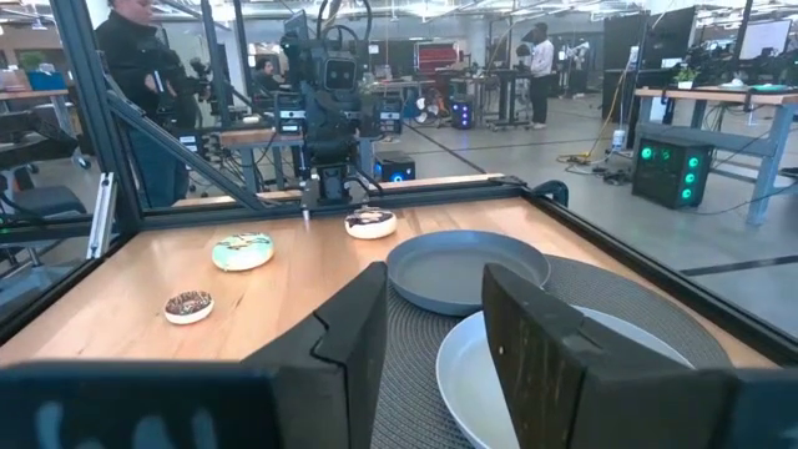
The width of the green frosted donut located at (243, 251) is 8.3cm.
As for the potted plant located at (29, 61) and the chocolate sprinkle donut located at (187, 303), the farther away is the potted plant.
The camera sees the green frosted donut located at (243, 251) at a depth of 55.2cm.
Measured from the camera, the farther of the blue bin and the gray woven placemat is the blue bin.
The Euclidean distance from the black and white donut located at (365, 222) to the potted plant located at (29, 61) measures 415.0cm.
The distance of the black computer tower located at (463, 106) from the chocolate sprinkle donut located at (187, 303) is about 410.7cm.
